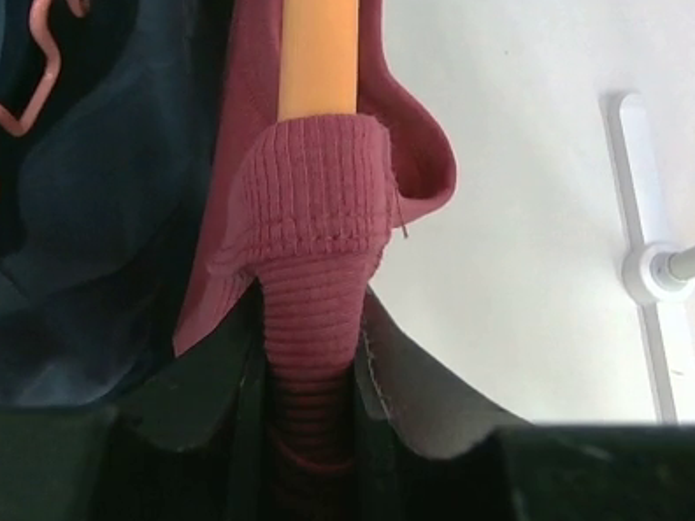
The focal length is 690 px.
> In the actual world, the spot at (202, 388) is how far from the spot at (248, 202), in inches? Leave out the unit.
1.2
> need distance the spot at (329, 95) to the spot at (348, 367)
(Unit: inches) Leave out the unit.
1.6
> For my depth test, please say which of the spot at (348, 367) and the spot at (534, 307) is the farther object.
spot at (534, 307)
> Less than 2 inches between the lens and the spot at (306, 267)? (yes/no)
No
> Tell me the distance from the viewpoint to the spot at (329, 95). (Unit: inches) Leave out the unit.
4.1
> Tell me the distance from the camera to the spot at (334, 356). (Unit: inches) Leave out the unit.
4.0
> I'm checking: the spot at (202, 388) further than 4.3 inches from the camera? (yes/no)
No
> i need the depth for the spot at (248, 202)
(Unit: inches) Leave out the unit.
4.1
